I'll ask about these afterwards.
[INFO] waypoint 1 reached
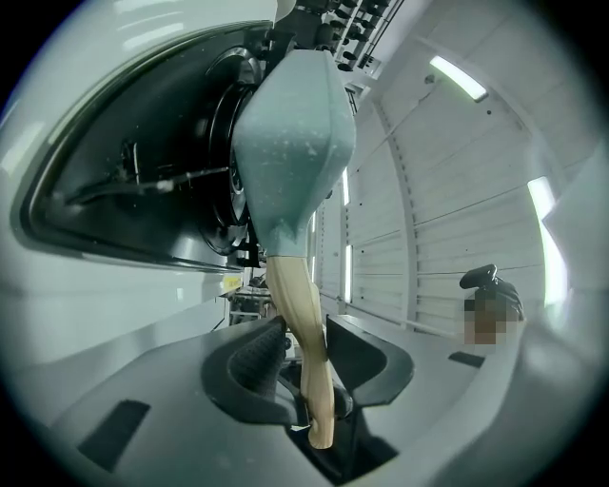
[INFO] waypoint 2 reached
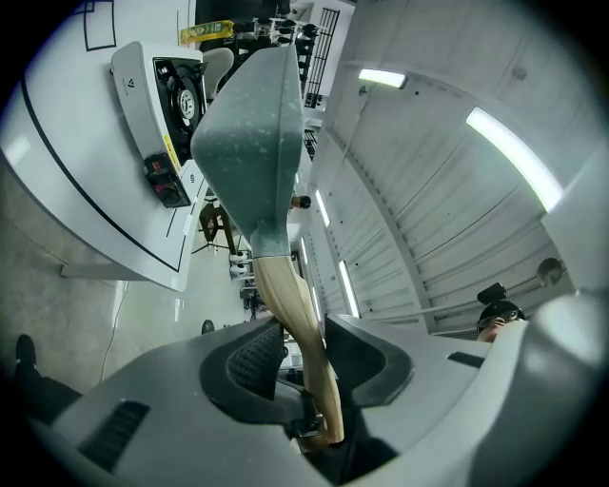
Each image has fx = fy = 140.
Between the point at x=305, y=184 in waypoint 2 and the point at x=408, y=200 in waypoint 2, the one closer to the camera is the point at x=408, y=200 in waypoint 2.
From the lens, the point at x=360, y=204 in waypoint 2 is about 2.80 m away.
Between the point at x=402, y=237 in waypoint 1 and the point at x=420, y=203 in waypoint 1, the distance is 0.60 m.
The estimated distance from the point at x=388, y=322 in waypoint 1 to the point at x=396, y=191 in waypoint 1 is 2.20 m.
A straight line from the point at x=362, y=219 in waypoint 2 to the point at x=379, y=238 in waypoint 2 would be 0.61 m long.
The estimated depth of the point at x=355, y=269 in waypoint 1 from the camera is 3.35 m.
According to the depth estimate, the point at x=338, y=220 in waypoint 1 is 4.19 m from the camera.
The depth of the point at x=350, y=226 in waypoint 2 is 3.23 m.
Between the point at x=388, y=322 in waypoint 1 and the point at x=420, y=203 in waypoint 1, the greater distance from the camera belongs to the point at x=388, y=322 in waypoint 1.
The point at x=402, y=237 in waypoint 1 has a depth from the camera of 1.85 m.
